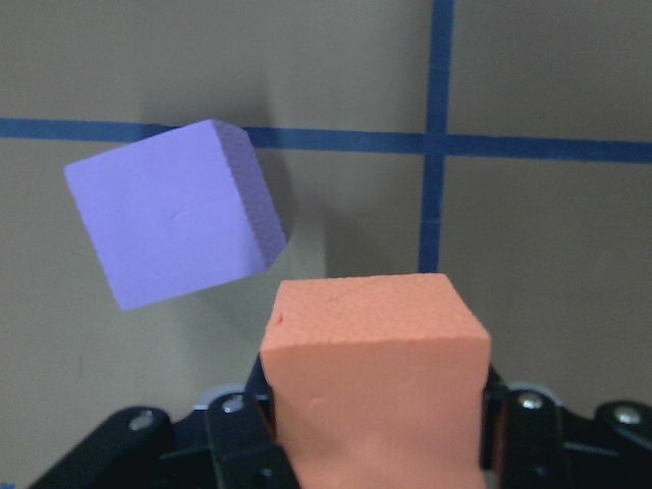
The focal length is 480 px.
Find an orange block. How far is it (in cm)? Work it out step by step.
Pixel: (377, 361)
Edge pixels: (268, 381), (484, 381)
Size in the image = 484 − 268 = 216 px
Actual size ≈ 5.4 cm
Depth = focal length × actual size ÷ size in the image = 480 × 5.4 ÷ 216 = 12.0 cm
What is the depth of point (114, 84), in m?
0.228
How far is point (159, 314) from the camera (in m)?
0.247
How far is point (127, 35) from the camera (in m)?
0.224
